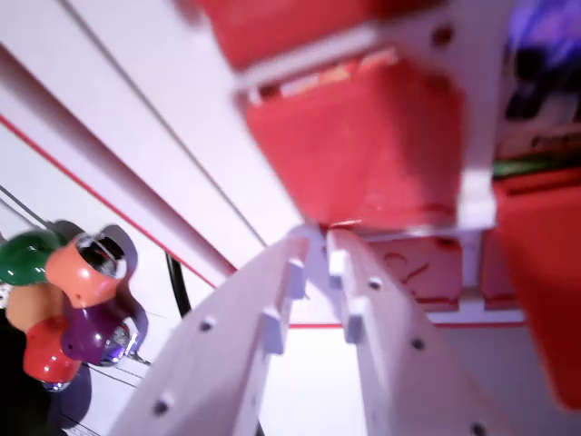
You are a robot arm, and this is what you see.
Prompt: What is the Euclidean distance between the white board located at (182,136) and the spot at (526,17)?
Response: The distance is about 4.9 cm.

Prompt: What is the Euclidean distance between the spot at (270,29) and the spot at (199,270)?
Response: The distance is about 6.7 cm.

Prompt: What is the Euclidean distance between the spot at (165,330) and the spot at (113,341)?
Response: The distance is about 2.3 cm.

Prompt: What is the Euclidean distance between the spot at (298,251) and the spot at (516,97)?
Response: The distance is about 4.2 cm.

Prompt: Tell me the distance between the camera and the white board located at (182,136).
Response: About 5.2 cm.

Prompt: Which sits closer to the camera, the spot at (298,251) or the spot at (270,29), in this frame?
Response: The spot at (270,29), by the look of it.

